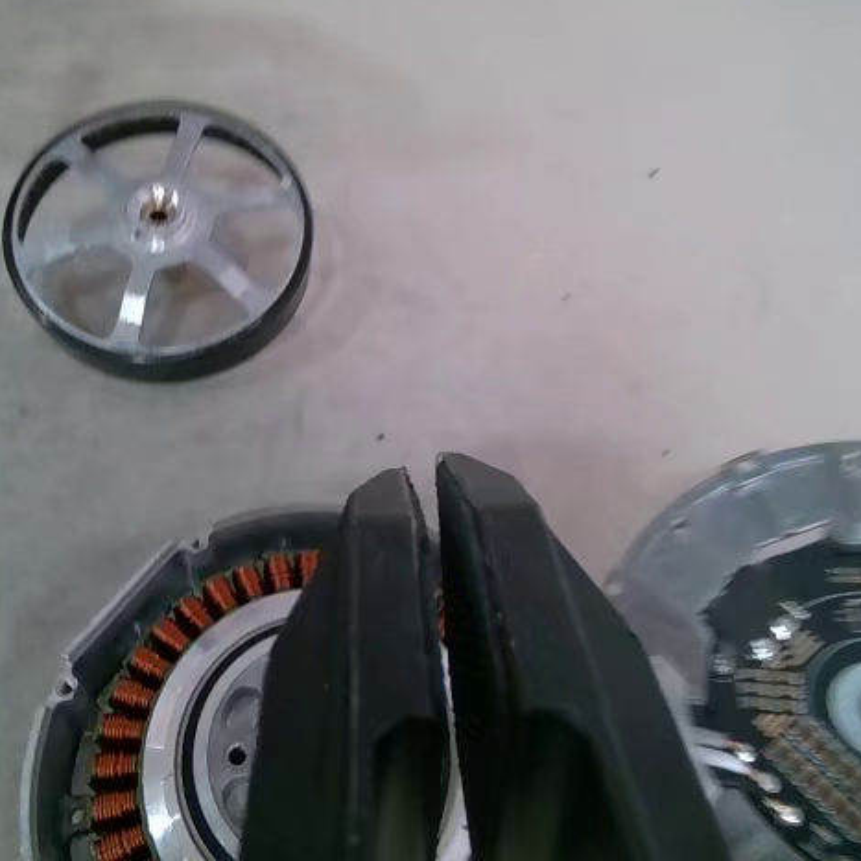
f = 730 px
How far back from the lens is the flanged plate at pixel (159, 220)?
20.1cm

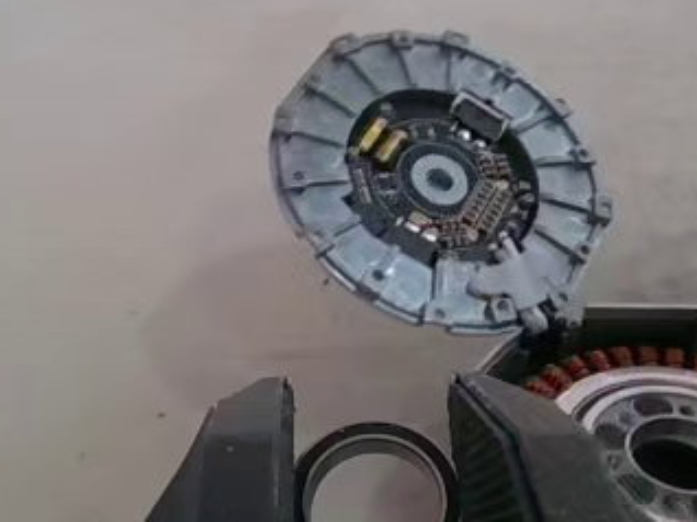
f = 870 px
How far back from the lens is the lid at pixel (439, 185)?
18.6cm

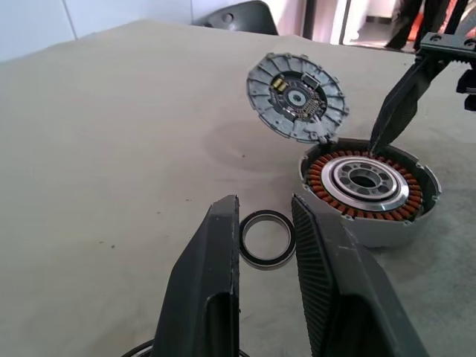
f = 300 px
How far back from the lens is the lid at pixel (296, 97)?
20.7cm

